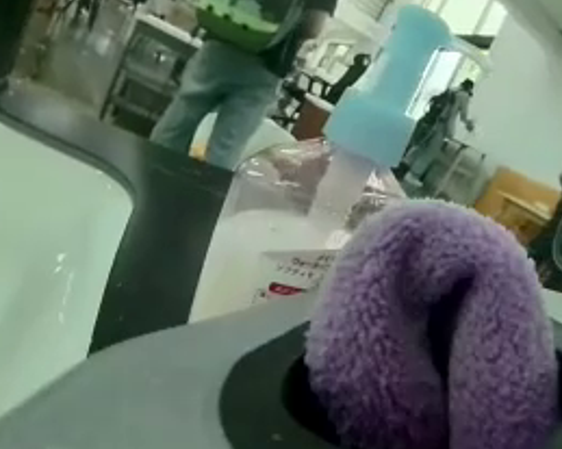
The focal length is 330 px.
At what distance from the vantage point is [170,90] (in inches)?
94.84

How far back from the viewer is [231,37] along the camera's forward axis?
1.09 m

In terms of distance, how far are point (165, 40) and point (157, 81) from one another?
41.7 cm

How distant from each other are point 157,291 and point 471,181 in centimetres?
415.9

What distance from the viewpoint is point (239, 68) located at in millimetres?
1246

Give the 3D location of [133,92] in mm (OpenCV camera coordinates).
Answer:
(-1125, -874, 2379)

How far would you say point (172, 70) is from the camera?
7.668 ft

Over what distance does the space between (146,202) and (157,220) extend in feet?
0.09

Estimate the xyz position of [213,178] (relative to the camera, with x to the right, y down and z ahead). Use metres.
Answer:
(-0.081, -0.052, 0.419)

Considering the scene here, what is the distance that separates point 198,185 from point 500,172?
3929 millimetres

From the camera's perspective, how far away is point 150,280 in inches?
9.16

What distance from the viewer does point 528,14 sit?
235.7cm

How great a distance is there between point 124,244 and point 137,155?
0.16 m

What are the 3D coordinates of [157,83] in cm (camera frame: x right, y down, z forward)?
(-95.5, -95.0, 237.1)

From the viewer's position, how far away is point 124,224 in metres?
0.28

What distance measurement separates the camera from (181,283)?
243 mm

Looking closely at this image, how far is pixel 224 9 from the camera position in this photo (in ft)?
3.25
